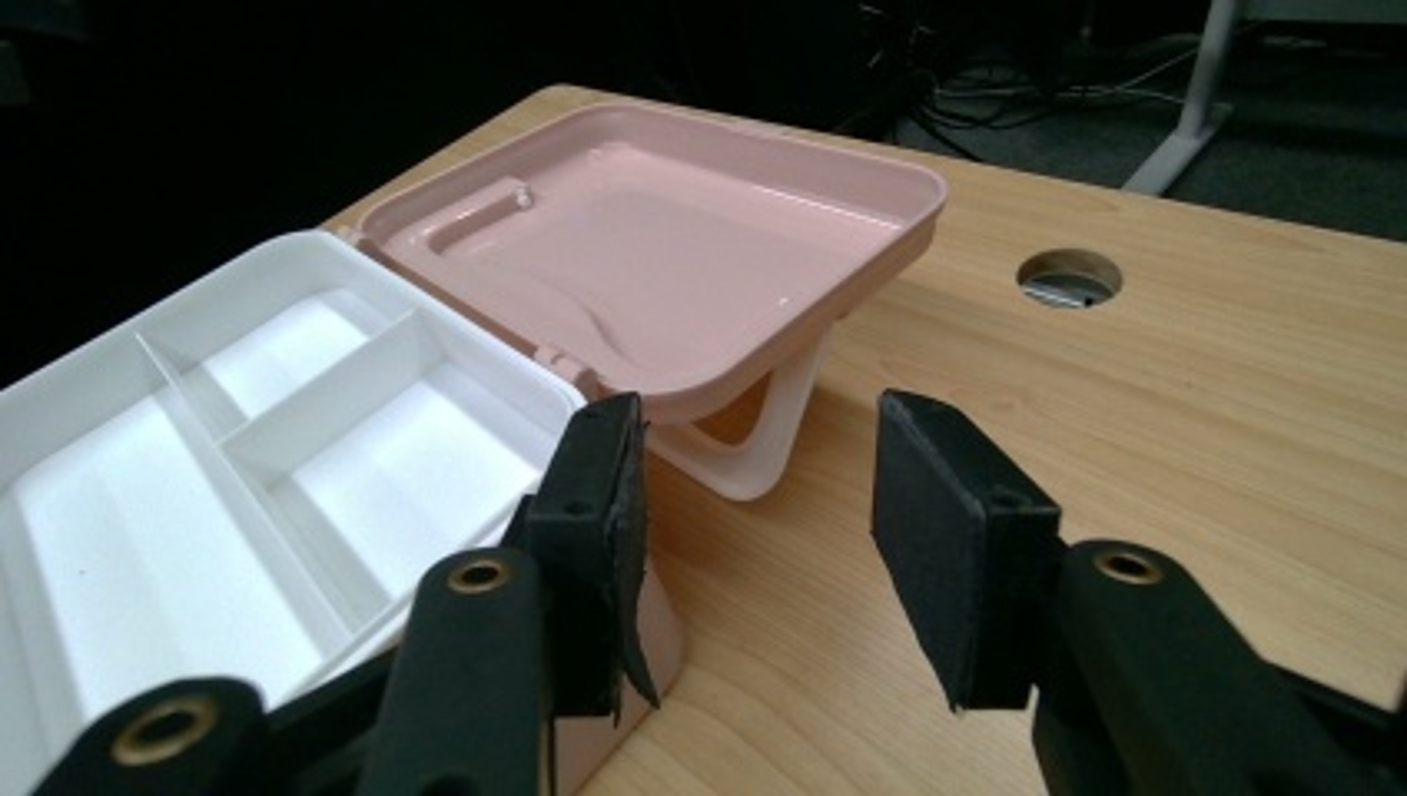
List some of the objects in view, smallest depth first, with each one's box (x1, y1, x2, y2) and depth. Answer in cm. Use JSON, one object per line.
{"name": "white divided tray", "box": [0, 232, 584, 796], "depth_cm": 22.3}
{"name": "pink storage box", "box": [345, 103, 946, 501], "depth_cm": 30.3}

